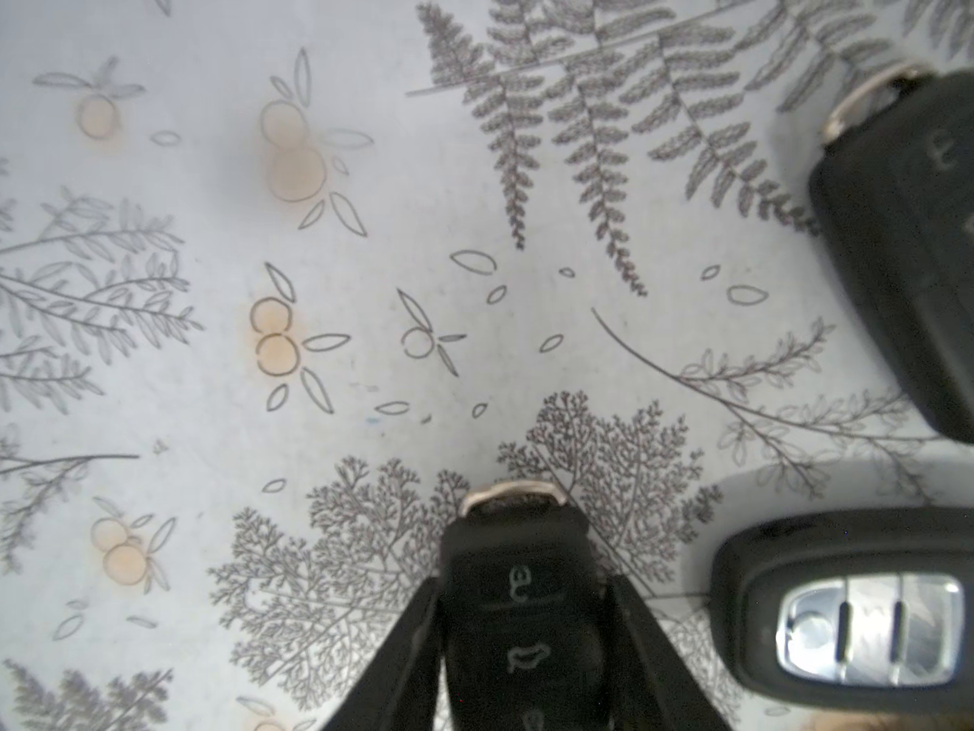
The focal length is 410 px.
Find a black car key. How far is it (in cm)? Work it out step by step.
Position in the image: (520, 587)
Opposite edges: (443, 611), (600, 602)
Span in pixels = √((600 − 443)² + (611 − 602)²) = 157 px
Physical span ≈ 3.1 cm
Distance from the camera = focal length × physical span / span in pixels = 410 × 3.1 / 157 = 8.1 cm
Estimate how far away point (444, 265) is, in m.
0.090
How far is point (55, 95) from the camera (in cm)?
8.6
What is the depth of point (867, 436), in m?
0.093
